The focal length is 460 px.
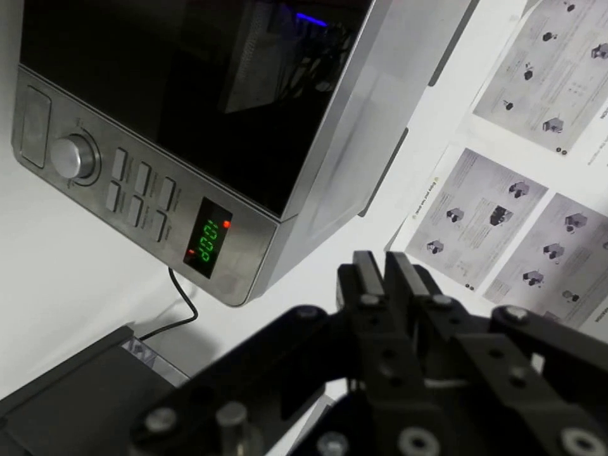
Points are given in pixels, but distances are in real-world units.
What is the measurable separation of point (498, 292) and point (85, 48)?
55.9 centimetres

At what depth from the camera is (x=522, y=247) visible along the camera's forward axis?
600 millimetres

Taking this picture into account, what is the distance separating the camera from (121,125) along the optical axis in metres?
0.316

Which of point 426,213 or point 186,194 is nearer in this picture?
point 186,194

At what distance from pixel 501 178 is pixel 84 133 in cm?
48.1

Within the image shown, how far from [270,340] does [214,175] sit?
0.657 feet

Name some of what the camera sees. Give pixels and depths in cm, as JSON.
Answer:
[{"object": "round knob", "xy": [73, 156], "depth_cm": 33.3}, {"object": "lit green display", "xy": [207, 237], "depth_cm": 31.3}]

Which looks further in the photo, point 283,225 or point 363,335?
point 283,225

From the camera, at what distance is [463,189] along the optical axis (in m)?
0.615

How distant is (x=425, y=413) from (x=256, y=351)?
0.040 m

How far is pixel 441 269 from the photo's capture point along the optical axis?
66.0 cm

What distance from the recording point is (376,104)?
1.088 ft

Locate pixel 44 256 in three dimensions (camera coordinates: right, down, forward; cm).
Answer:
(-29.6, 3.2, 53.0)

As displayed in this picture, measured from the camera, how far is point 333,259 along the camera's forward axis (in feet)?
2.391

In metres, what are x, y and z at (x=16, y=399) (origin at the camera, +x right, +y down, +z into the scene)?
(-0.371, 0.221, 0.598)

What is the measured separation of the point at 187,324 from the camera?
2.939ft

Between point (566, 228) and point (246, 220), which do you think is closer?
point (246, 220)

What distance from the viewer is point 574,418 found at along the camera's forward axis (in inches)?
3.17
